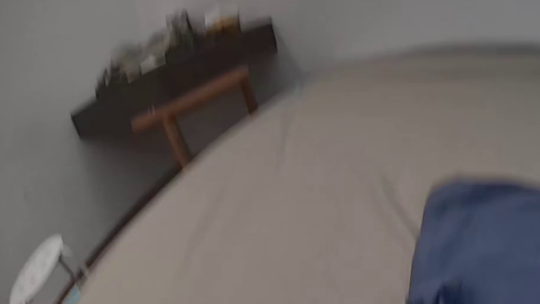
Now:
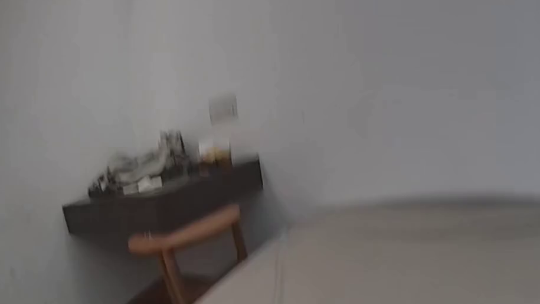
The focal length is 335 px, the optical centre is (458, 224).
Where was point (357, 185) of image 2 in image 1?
[378, 36]
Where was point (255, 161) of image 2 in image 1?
[267, 25]
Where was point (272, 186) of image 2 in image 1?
[286, 46]
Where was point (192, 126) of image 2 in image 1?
[198, 2]
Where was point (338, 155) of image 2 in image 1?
[356, 5]
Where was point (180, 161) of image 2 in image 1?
[186, 38]
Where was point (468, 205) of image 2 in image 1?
[504, 54]
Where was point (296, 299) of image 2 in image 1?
[300, 144]
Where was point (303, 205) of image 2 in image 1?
[320, 63]
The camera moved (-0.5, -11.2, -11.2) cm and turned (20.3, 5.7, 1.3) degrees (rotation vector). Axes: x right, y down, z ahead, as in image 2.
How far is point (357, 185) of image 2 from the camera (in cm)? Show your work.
Same point in image 1: (378, 36)
Lens distortion: too large to triangulate
Depth by eye ≈ 138.2 cm
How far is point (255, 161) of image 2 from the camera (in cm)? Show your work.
Same point in image 1: (267, 25)
Lens distortion: too large to triangulate
Depth by eye ≈ 132.2 cm
